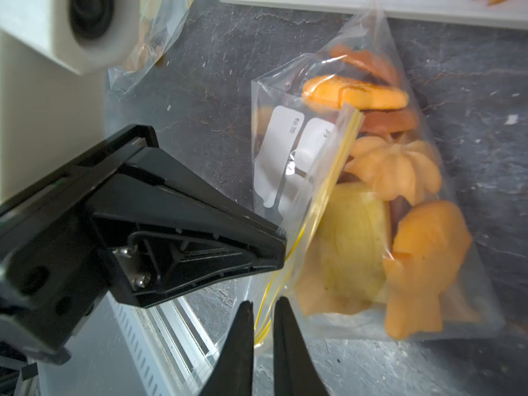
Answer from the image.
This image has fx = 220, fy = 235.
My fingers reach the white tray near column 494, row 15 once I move 12 cm to the right, 11 cm up and 7 cm forward.
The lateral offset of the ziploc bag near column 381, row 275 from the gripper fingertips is 6 cm to the right.
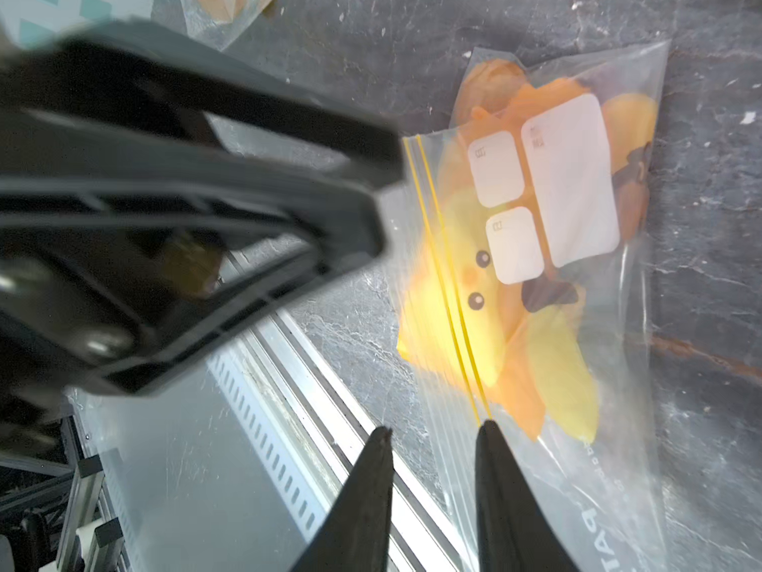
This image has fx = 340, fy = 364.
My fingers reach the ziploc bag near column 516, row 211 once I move 4 cm to the right, 3 cm up and 10 cm forward.
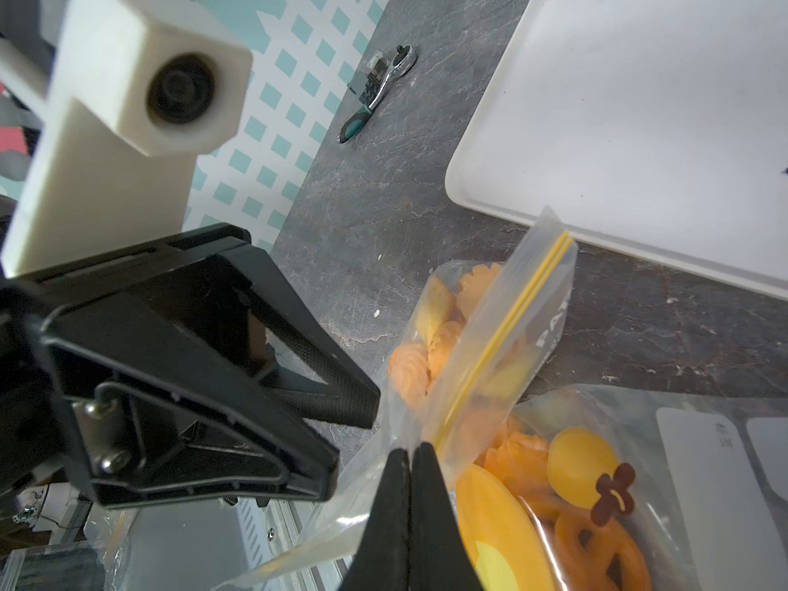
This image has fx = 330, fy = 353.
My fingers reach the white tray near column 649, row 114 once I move 15 cm to the right, 9 cm up and 16 cm forward.
